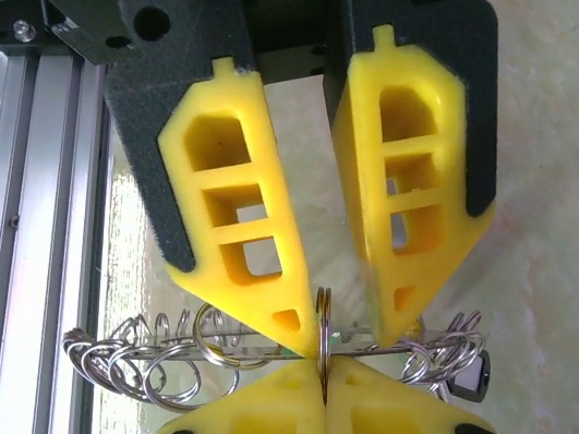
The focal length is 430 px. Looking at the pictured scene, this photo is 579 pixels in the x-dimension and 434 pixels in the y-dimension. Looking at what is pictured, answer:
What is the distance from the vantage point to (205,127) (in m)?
0.078

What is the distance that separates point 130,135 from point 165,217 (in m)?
0.016

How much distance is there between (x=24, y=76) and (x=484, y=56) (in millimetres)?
317

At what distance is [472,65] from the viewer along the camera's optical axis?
0.074 m

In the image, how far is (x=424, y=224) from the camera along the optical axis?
0.089 metres

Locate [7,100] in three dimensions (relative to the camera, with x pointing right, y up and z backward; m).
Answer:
(-0.187, 0.077, -0.290)

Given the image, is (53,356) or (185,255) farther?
(53,356)

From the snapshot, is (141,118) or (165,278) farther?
(165,278)

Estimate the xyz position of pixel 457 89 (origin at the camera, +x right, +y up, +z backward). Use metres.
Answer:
(0.030, 0.023, -0.075)

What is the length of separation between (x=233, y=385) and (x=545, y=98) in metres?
0.298

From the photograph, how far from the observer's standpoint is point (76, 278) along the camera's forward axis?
258 millimetres

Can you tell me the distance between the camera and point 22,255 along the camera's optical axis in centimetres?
26.2

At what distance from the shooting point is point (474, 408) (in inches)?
9.44

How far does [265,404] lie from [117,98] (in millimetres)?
57

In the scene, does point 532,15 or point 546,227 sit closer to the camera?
point 546,227

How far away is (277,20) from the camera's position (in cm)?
9.7

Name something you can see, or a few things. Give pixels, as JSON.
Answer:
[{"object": "keyring", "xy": [160, 363]}]

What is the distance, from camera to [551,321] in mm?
256
